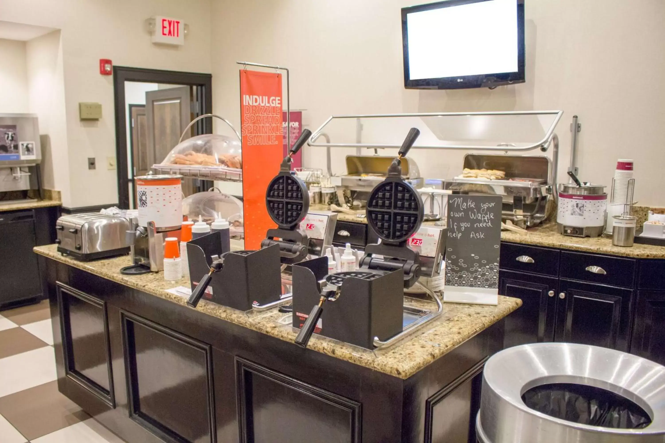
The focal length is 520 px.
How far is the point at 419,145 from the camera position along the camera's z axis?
3.64 meters

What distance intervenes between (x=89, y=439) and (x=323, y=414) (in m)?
1.64

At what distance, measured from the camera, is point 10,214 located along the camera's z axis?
14.5ft

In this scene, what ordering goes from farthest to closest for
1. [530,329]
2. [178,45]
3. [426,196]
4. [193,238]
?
[178,45], [426,196], [530,329], [193,238]

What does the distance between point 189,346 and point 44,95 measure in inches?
149

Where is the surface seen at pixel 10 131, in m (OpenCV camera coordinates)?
(-2.78, -0.78, 4.53)

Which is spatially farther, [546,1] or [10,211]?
[10,211]

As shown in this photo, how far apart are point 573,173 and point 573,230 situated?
468mm

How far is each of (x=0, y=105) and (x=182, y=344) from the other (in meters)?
4.00

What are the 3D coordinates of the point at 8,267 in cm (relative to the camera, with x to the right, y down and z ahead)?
(-275, 39, 446)

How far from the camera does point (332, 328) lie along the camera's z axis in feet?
4.88

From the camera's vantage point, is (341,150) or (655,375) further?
(341,150)

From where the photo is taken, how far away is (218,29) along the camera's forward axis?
556 centimetres

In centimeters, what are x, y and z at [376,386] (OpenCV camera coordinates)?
(12, 44, 141)

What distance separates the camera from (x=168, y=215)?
2299 mm

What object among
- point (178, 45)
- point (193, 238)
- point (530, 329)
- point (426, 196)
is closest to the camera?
point (193, 238)

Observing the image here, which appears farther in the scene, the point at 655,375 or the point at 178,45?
the point at 178,45

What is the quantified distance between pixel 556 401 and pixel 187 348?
1.37 metres

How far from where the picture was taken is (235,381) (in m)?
1.84

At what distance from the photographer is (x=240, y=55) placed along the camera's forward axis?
5.43 meters

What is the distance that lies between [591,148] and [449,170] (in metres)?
0.99

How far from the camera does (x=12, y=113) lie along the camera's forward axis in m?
4.70

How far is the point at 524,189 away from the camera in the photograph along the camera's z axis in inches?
123
